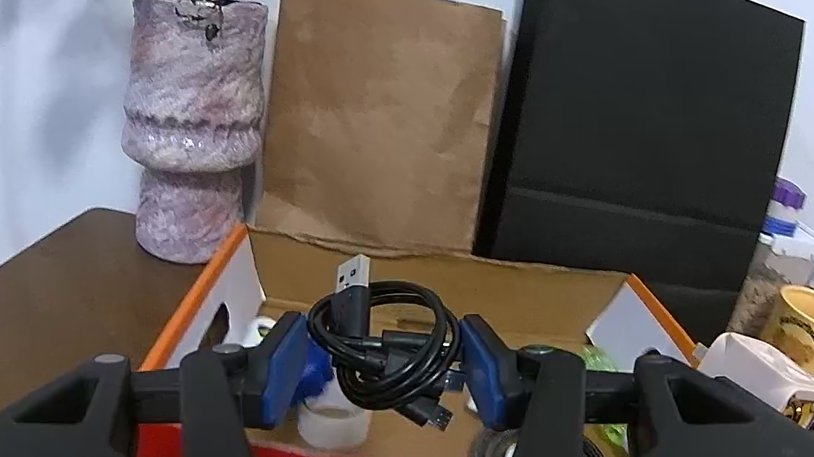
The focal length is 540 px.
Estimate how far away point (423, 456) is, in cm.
29.9
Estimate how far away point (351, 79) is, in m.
0.47
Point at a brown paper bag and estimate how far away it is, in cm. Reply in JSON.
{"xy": [381, 82], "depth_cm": 46.4}
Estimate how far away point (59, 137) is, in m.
0.58
